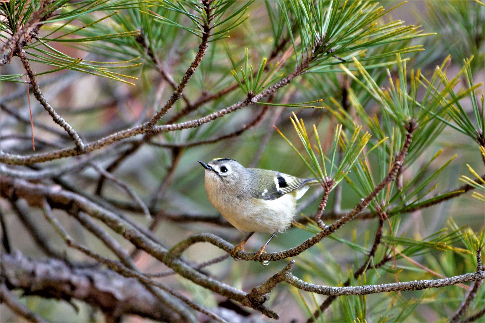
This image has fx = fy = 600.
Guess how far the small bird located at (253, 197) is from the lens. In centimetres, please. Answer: 47.9 centimetres from the camera.
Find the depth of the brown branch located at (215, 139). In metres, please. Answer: Roughly 0.465 metres.
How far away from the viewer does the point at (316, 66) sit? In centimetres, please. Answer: Close to 39.7 centimetres.
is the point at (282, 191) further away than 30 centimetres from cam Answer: yes
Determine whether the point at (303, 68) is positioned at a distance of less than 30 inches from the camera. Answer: yes
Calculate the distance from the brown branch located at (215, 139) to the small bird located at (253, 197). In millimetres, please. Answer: Close to 57 millimetres.
